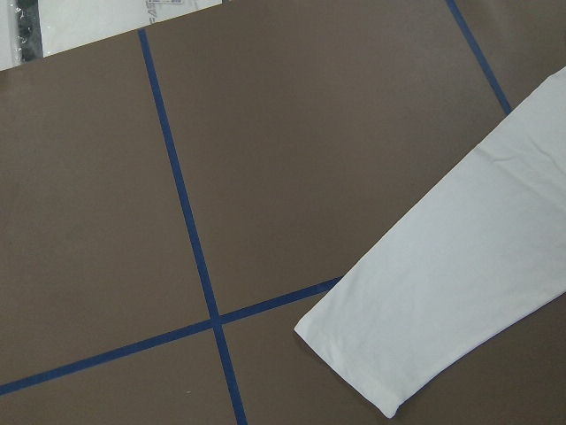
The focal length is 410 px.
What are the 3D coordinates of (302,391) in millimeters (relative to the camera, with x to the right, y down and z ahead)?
(19, 182, 423)

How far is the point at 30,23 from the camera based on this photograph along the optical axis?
2.252 feet

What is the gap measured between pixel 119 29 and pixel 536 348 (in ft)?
2.396

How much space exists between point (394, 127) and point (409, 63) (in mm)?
91

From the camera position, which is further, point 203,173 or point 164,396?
point 203,173

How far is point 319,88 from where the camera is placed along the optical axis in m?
0.514

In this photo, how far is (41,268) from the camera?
47.2 centimetres

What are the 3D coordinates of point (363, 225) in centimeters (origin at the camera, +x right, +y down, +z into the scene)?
(9.1, 1.2, 46.5)

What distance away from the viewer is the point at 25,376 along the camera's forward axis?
1.448ft

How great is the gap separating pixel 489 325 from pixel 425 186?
0.535 ft

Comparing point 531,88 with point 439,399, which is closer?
point 439,399

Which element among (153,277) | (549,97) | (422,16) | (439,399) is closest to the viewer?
(439,399)

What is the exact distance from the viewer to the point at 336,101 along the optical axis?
0.508 meters

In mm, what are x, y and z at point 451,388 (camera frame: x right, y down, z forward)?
(170, 175, 416)

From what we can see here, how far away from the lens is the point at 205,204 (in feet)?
1.582

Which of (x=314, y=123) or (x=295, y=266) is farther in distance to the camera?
(x=314, y=123)

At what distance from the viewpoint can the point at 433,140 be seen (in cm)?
48.8

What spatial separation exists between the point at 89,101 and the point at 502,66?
1.713 ft

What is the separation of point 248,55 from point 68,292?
0.361m

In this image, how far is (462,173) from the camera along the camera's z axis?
47.4 centimetres

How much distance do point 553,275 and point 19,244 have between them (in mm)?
601

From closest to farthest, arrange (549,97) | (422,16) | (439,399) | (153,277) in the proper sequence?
(439,399) < (153,277) < (549,97) < (422,16)

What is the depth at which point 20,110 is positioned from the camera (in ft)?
1.739
